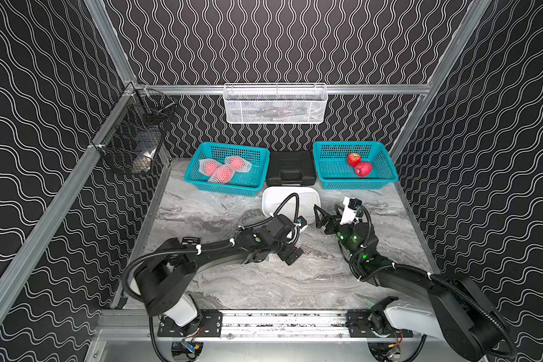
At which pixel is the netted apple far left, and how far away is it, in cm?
(207, 165), 109.9 cm
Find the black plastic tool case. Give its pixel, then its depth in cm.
(285, 168), 111.4 cm
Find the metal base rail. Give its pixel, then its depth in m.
(356, 331), 0.745 m
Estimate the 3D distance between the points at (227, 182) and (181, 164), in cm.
29.5
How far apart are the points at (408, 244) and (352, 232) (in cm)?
44.2
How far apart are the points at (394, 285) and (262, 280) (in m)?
0.442
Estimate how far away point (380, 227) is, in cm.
98.7
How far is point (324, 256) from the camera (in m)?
0.907
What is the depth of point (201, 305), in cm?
80.1
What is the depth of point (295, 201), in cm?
71.6
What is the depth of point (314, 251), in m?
0.919
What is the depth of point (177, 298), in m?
0.464
